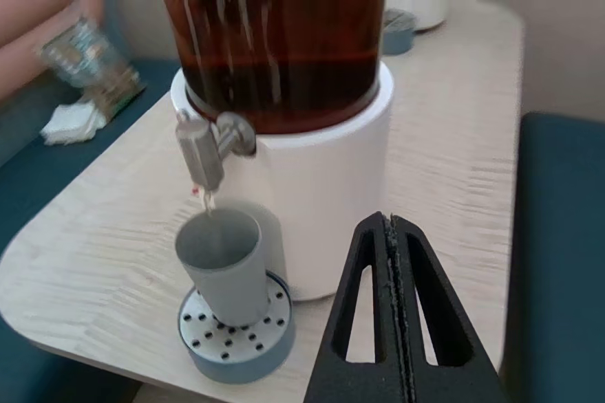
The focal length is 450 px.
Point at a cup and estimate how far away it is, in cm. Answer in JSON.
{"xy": [220, 253], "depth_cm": 42.9}
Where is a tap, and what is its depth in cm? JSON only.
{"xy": [208, 148], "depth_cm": 32.5}
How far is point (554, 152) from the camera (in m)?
1.224
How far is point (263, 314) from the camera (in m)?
0.470
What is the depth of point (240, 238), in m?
0.428
